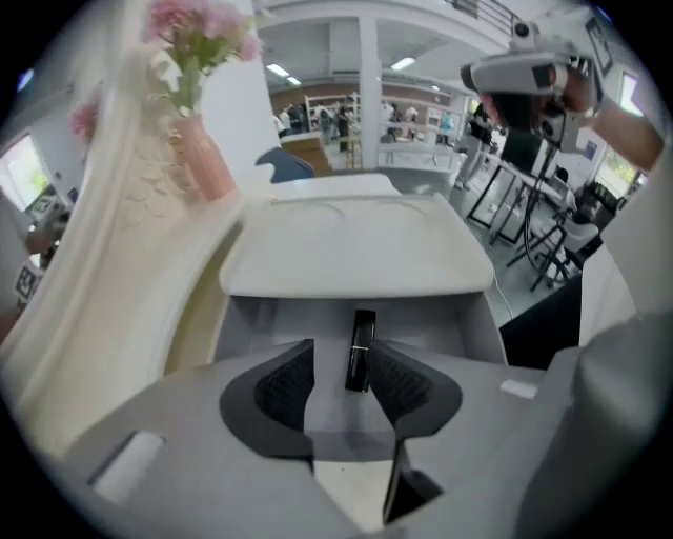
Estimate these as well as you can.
Q: Of the open box at pixel <244, 327> and point <312, 218>, which is a longer way from the camera?
A: point <312, 218>
Q: what is distance of point <403, 176> to the camera
A: 227.3 cm
Q: From where the camera stands, is the black lipstick at pixel <362, 352> or point <405, 184> closer?
A: the black lipstick at pixel <362, 352>
Q: Estimate the real-world distance between the black lipstick at pixel <362, 352> and the open box at pixel <244, 327>.
A: 12.1 cm
Q: farther from camera: point <466, 198> than point <414, 197>?
A: yes
